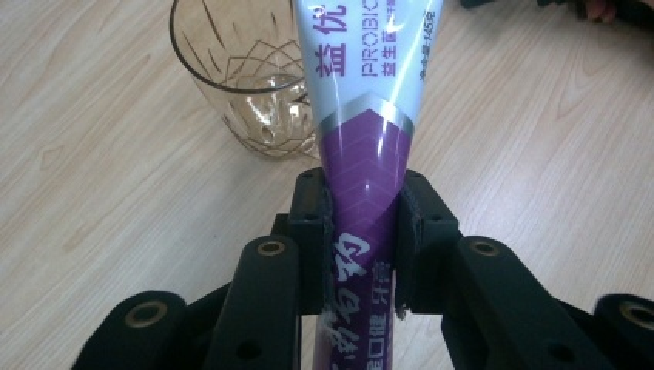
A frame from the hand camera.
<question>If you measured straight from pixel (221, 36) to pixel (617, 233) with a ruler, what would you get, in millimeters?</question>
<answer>about 291 mm</answer>
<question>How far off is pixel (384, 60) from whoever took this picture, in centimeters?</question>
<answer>about 7.6 cm</answer>
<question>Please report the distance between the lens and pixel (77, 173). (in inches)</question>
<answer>about 9.3 in</answer>
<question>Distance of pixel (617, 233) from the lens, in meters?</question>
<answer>about 0.229 m</answer>
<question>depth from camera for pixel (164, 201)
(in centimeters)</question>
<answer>about 23.1 cm</answer>
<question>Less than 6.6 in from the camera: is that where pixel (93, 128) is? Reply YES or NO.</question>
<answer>NO</answer>
